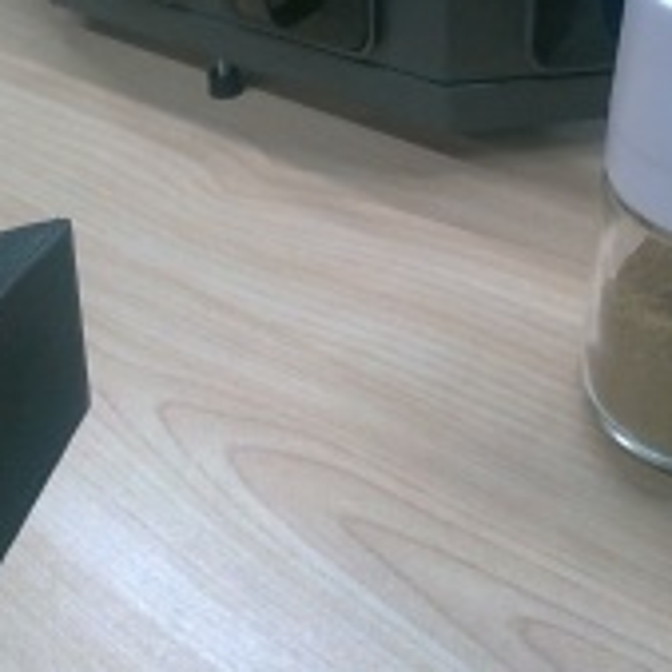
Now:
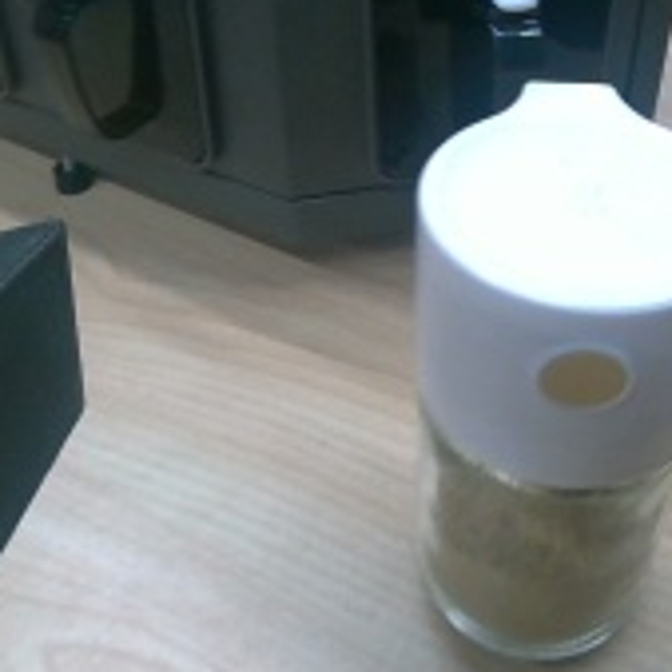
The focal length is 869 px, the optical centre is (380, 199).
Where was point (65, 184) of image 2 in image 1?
[218, 90]
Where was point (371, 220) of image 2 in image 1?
[520, 111]
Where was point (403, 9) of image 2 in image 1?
out of view
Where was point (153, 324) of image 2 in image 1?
[308, 202]
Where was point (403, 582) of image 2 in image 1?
[562, 414]
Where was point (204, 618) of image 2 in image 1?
[374, 432]
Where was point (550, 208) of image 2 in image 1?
out of view
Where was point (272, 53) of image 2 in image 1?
out of view
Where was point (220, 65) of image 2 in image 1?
out of view
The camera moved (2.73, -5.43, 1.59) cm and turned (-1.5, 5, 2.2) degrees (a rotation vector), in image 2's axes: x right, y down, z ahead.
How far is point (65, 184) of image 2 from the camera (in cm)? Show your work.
In image 1: (218, 90)
Lens distortion: small
Corrected for the turn = (218, 90) rotated by (1.5, -5, -2.2) degrees = (133, 72)
Shift in y = 72 - 184 = -112 px
Pixels from centre = 72 - 199 = -127 px
Depth = (focal length × move down - pixels from centre × move ahead) / shift = (869 × (-5.43) - (-127) × 1.59) / (-112) = (-4718.67 - (-201.93)) / (-112) = -4516.74 / (-112) = 40.3 cm
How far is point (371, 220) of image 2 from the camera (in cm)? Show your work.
In image 1: (520, 111)
Lens distortion: small
Corrected for the turn = (520, 111) rotated by (1.5, -5, -2.2) degrees = (440, 85)
Shift in y = 85 - 220 = -135 px
Pixels from centre = 85 - 199 = -114 px
Depth = (focal length × move down - pixels from centre × move ahead) / shift = (869 × (-5.43) - (-114) × 1.59) / (-135) = (-4718.67 - (-181.26)) / (-135) = -4537.41 / (-135) = 33.6 cm
